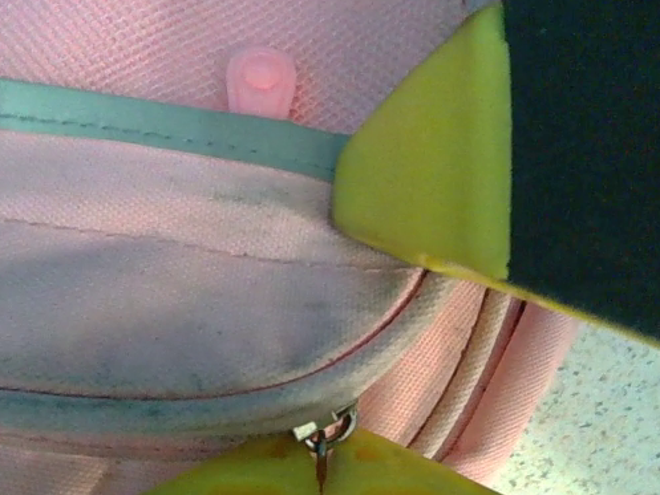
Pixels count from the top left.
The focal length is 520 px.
Q1. Give me the depth of the spot at 470,442. I need it in cm. Number only.
A1. 12.3

Q2. Is the spot at 623,427 nearer the camera than the spot at 292,163 is? True or false?
A2. False

Q3. From this vantage point, how far off is the spot at 345,32? I need it in cm. Number only.
A3. 10.6

Q4. Depth reading at the spot at 316,101? I need it in cm. Number only.
A4. 10.2

Q5. The spot at 129,68 — depth? I need it in cm. Number only.
A5. 9.7

Q6. how far away is the spot at 278,12 from the camera in this shot
I need it in cm. Number only.
A6. 10.5

